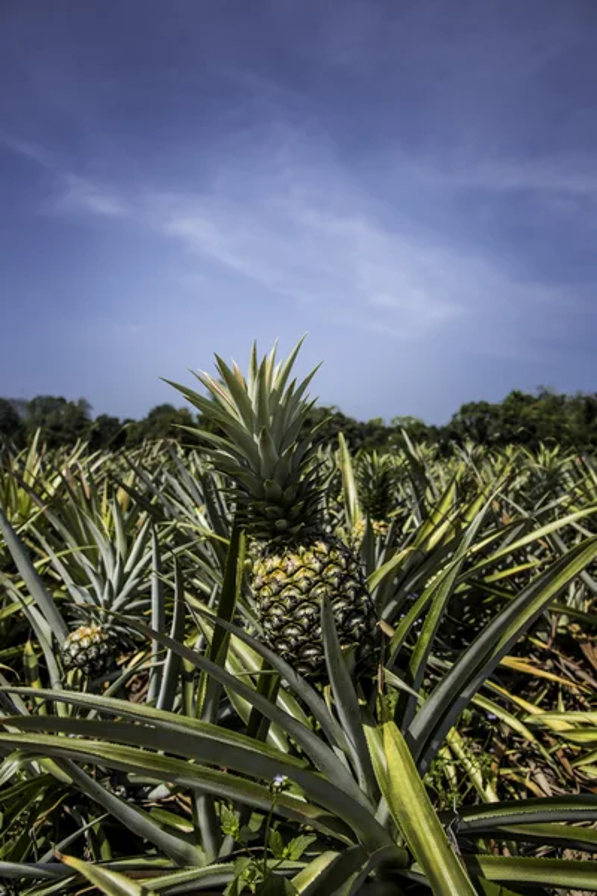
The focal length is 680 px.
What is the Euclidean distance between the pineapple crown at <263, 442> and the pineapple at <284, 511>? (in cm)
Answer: approx. 7.7 cm
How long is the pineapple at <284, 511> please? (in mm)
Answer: approx. 307 mm
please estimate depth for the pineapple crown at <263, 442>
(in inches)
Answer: approx. 24.9 in
